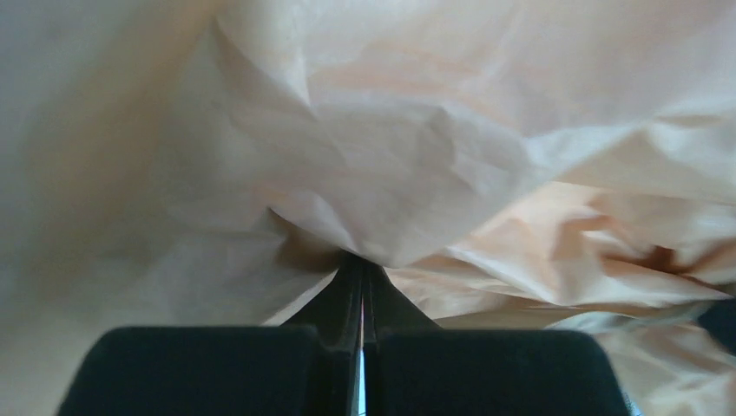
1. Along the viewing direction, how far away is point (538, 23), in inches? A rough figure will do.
In camera coordinates, point (538, 23) has a depth of 4 inches.
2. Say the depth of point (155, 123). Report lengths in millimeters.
The camera is separated from point (155, 123) by 103 millimeters.
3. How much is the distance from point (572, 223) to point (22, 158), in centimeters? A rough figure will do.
The vector from point (572, 223) to point (22, 158) has a length of 17 centimeters.
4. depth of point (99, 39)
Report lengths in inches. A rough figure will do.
The estimated depth of point (99, 39) from the camera is 3 inches.
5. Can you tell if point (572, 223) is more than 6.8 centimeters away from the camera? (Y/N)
Y
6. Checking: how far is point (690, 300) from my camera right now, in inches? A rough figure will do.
The estimated depth of point (690, 300) from the camera is 5 inches.
